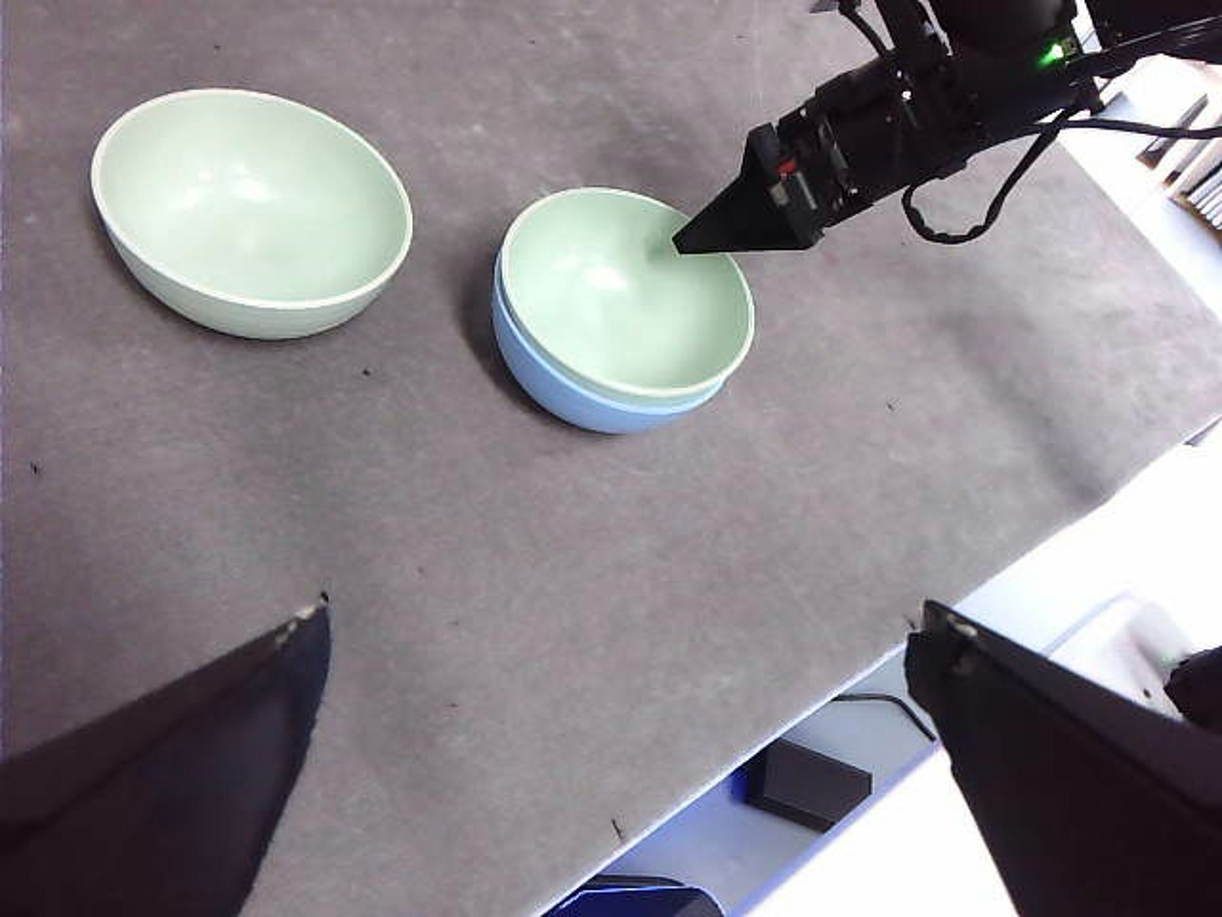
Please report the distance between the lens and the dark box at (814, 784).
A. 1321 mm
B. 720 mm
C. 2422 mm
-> A.
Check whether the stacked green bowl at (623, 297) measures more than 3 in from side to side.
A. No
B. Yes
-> B.
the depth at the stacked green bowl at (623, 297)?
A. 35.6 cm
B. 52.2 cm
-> B.
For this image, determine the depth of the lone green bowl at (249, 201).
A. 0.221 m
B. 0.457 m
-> B.
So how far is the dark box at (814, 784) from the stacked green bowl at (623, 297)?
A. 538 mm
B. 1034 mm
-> B.
